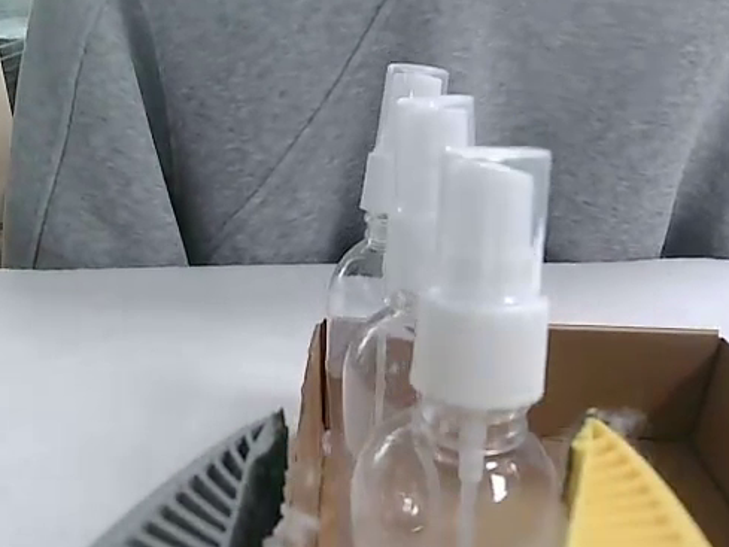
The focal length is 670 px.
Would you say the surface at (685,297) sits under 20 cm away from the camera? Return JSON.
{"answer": false}
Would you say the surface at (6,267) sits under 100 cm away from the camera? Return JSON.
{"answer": true}
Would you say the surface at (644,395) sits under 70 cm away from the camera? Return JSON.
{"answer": true}
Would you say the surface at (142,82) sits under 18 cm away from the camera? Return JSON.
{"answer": false}
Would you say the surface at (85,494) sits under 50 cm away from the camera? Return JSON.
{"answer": true}
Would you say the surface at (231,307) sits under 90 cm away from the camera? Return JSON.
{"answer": true}
